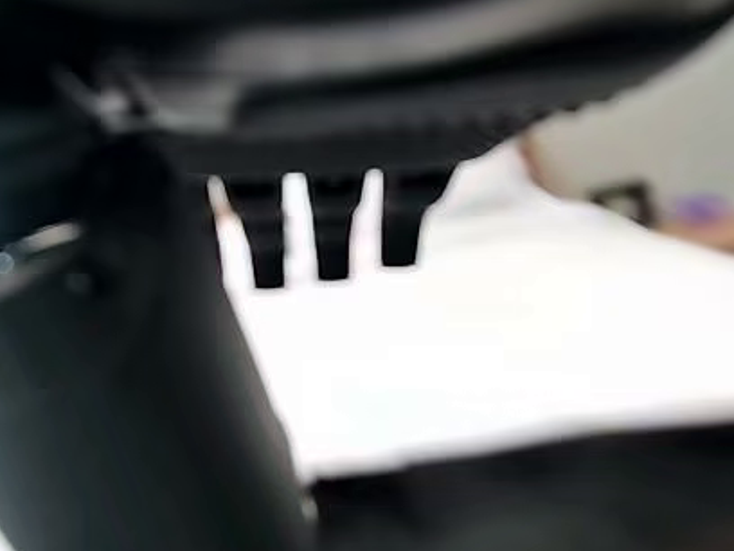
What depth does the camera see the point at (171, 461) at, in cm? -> 7.0 centimetres.
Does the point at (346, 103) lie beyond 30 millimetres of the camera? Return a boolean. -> True
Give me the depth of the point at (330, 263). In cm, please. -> 12.8 centimetres.
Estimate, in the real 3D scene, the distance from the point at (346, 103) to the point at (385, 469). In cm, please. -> 30.8 centimetres.
